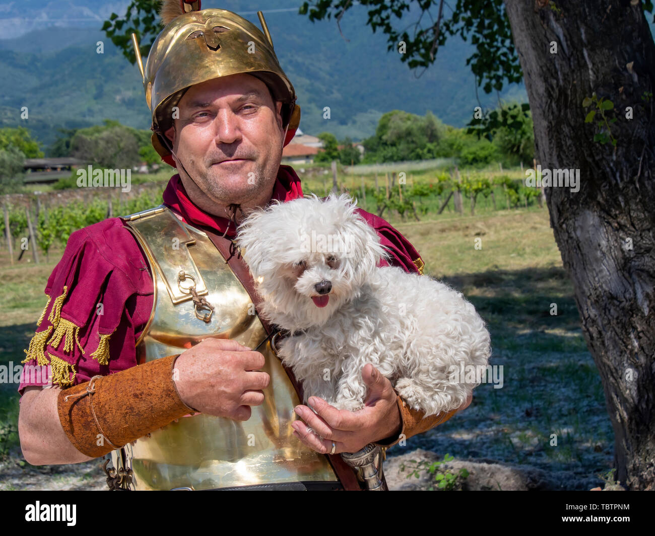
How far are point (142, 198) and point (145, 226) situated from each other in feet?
87.4

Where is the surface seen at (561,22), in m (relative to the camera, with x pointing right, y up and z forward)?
(1.29, 1.35, 3.34)

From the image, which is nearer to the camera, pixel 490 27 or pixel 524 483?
pixel 524 483

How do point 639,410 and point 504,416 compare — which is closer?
point 639,410

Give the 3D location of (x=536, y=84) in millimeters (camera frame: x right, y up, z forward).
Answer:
(1266, 1112, 3658)

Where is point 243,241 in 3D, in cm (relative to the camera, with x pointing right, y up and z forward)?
(-29, 9, 212)

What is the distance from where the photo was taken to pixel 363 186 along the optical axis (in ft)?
82.1

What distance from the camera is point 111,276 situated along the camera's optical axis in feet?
6.97

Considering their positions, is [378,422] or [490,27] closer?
[378,422]

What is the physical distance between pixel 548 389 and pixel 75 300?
6.72 m

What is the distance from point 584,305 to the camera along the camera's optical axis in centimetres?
378

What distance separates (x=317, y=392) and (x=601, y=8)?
261 centimetres

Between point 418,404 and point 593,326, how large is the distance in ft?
6.45

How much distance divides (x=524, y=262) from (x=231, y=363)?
47.6 ft

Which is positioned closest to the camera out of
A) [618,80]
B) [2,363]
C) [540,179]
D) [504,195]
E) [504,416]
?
[618,80]

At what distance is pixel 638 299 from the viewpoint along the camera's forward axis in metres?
3.49

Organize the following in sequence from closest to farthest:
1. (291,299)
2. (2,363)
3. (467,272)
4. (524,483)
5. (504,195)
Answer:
(291,299) < (524,483) < (2,363) < (467,272) < (504,195)

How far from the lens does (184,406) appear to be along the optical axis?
1979 millimetres

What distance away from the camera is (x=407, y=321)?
227cm

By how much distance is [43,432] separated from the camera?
2.05 m

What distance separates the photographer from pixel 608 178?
3441mm

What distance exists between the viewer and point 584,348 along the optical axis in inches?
356

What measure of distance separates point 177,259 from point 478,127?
7.18m
